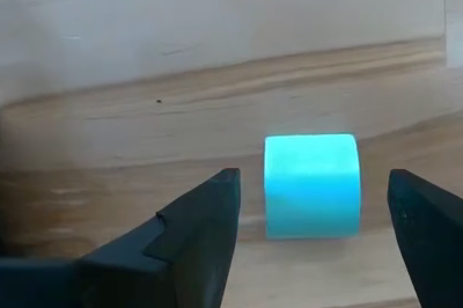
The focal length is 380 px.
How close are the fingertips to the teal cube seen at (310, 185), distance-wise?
Around 0.3 centimetres to the teal cube seen at (310, 185).
